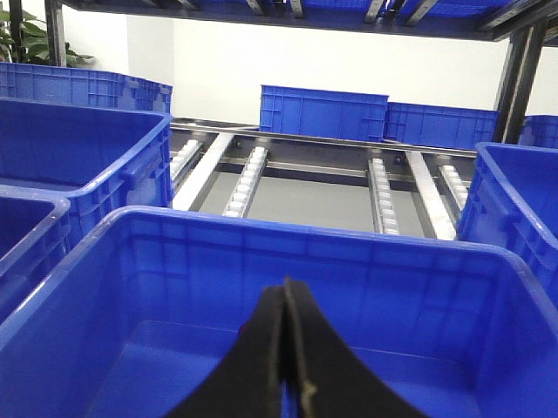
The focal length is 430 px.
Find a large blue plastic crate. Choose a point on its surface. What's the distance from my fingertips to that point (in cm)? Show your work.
Where the fingertips would meet: at (284, 315), depth ≈ 11.7 cm
Large blue plastic crate: at (289, 111), depth ≈ 139.0 cm
Forward = object depth - fingertip depth = 139.0 - 11.7 = 127.3 cm
Right of the fingertips ≈ 2.4 cm
Down from the fingertips ≈ -32.2 cm
Total distance = √(forward² + right² + down²) = √(127.3² + 2.4² + (-32.2)²) = 131.3 cm
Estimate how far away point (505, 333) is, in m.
0.411
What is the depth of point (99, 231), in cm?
42.7
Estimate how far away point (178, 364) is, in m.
0.478
